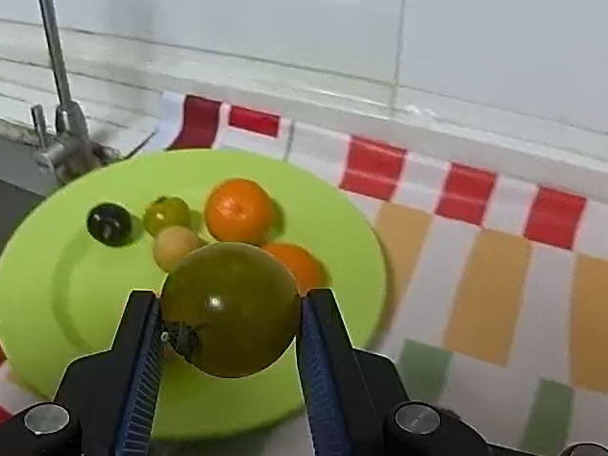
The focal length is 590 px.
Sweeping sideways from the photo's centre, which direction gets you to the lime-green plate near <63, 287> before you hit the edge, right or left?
Left

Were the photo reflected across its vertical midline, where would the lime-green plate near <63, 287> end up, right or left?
Right

